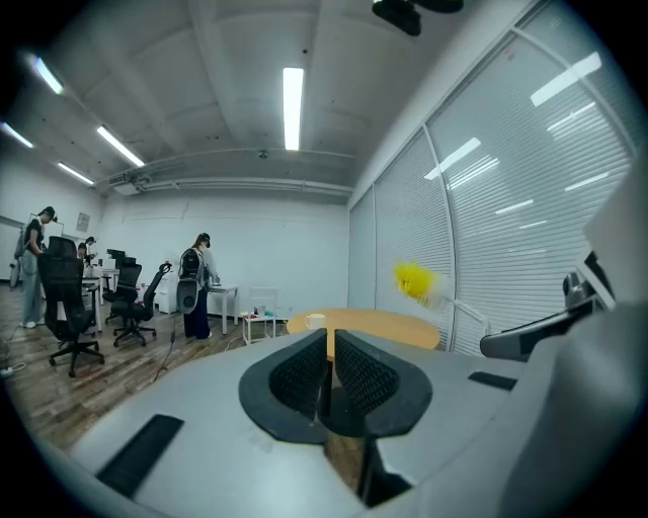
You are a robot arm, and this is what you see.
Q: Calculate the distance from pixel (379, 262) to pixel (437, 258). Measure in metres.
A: about 0.88 meters
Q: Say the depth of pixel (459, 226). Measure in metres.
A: about 0.79 meters
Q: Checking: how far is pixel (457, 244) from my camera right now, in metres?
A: about 0.81 meters
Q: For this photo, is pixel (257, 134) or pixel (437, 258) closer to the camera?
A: pixel (437, 258)
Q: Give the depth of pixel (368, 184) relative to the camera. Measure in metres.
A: about 2.19 meters
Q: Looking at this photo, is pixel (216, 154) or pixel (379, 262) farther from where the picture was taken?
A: pixel (216, 154)
